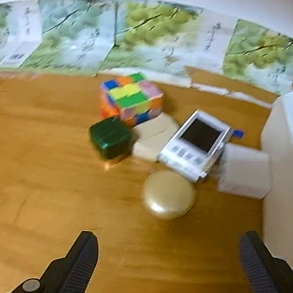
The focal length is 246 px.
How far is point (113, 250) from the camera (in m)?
0.221
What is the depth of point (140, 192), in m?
0.259
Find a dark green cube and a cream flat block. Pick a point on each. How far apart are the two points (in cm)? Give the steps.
Dark green cube: pixel (110, 138), depth ≈ 24.1 cm
Cream flat block: pixel (151, 138), depth ≈ 27.0 cm
Gap in the image plane ≈ 4.0 cm
Depth gap = 27.0 - 24.1 = 2.9 cm
Total distance = √(gap in the image plane² + depth gap²) = √(4.0² + 2.9²) = 4.9 cm
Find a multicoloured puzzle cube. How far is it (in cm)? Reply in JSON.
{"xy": [132, 96], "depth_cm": 26.1}
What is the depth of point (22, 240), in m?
0.207
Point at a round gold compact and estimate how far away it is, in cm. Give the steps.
Position in the image: (168, 194)
Opposite edges: (146, 179), (188, 210)
Size in the image = √((188 - 146)² + (210 - 179)²) = 52 px
Physical size ≈ 5.3 cm
Distance from the camera = focal length · physical size / size in the image = 246 · 5.3 / 52 = 25.1 cm
